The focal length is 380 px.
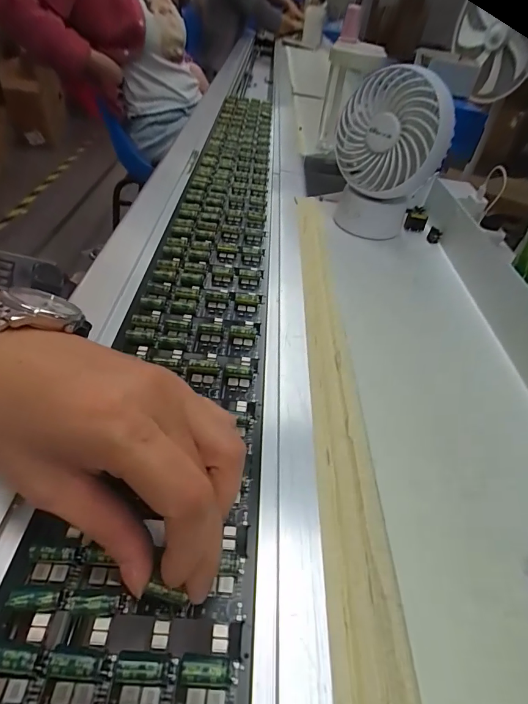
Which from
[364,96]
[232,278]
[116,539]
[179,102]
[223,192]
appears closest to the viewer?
[116,539]

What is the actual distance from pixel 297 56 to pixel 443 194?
1529mm

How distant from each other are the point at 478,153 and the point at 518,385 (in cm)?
169.2

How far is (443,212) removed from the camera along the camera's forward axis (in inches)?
18.84

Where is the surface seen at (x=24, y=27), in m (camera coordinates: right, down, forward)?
(-0.549, -0.743, 0.881)

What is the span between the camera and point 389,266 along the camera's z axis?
41.0 centimetres

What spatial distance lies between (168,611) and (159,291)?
23.5 cm

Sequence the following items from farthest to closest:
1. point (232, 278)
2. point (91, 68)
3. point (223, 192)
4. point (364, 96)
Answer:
point (91, 68) → point (223, 192) → point (364, 96) → point (232, 278)

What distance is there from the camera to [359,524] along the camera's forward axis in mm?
202

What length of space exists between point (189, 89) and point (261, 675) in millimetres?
1311

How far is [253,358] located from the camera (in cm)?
29.6

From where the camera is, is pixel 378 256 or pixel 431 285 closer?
pixel 431 285

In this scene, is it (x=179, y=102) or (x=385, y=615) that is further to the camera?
(x=179, y=102)

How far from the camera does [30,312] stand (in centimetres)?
17.8

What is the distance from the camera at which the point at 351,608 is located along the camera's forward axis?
173 mm

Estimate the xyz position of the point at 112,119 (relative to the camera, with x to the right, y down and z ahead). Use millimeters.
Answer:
(-421, -645, 1067)

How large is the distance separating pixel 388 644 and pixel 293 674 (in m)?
0.043

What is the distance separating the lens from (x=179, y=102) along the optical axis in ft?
3.650

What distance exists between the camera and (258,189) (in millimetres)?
517

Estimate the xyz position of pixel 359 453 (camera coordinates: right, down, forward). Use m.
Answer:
(0.058, 0.061, 0.233)

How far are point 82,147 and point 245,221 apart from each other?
7.604 ft

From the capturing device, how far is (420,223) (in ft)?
1.511

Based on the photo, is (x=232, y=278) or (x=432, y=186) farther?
(x=432, y=186)
